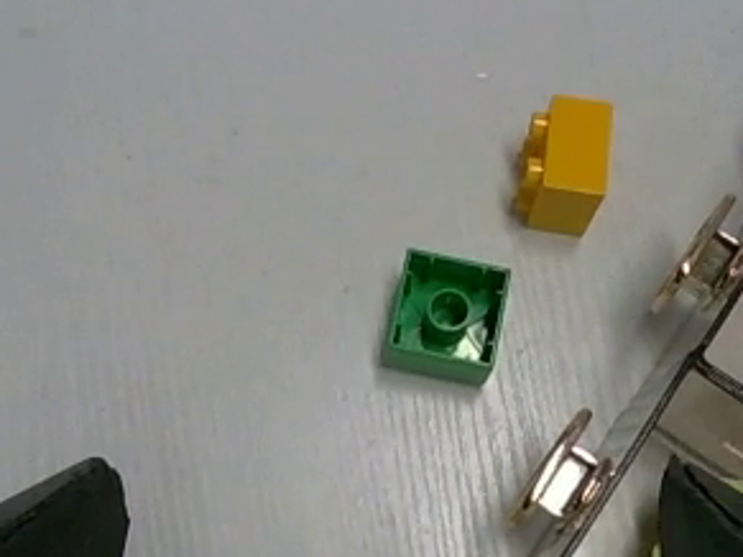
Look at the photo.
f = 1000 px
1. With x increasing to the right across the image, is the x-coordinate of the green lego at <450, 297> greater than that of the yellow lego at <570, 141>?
No
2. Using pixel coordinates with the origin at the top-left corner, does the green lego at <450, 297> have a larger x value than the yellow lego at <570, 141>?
No
